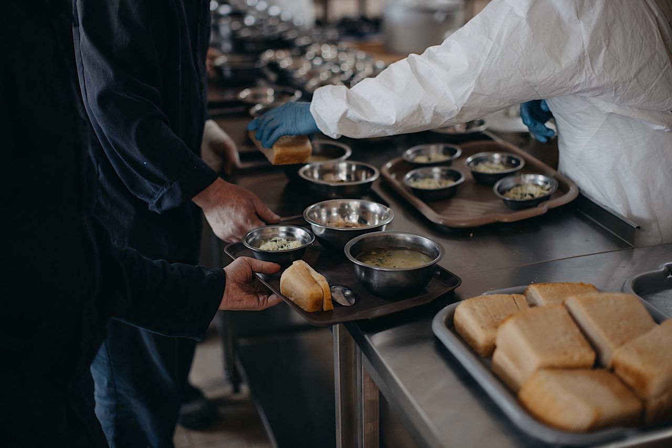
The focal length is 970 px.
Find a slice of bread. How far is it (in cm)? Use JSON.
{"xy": [580, 400], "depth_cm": 106.9}
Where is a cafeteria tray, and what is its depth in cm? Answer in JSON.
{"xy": [348, 278], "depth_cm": 143.4}
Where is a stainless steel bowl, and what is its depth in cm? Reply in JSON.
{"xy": [390, 275], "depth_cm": 132.6}
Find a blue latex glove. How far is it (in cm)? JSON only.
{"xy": [283, 123], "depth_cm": 177.0}
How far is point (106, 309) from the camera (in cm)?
120.7
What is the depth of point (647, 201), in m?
1.554
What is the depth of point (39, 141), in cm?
108.8
